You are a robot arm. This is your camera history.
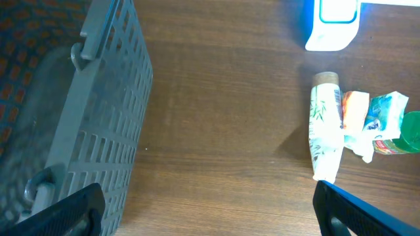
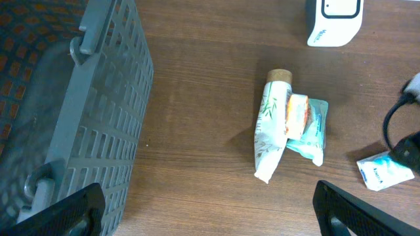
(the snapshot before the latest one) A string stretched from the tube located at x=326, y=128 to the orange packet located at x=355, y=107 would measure 5.7 centimeters.
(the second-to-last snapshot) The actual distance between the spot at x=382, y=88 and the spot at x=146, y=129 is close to 50.3 centimeters.
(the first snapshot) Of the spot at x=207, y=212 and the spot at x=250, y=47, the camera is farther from the spot at x=250, y=47.
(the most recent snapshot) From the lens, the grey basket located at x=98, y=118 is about 22.3 centimeters away.
